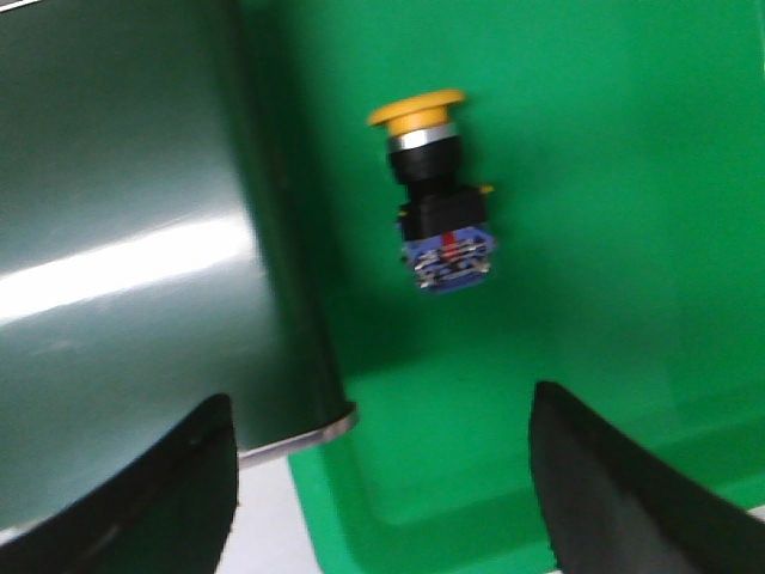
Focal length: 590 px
Operator: How far are the fingers' ends from the green tray at (612, 120)?
Robot: 7.9 in.
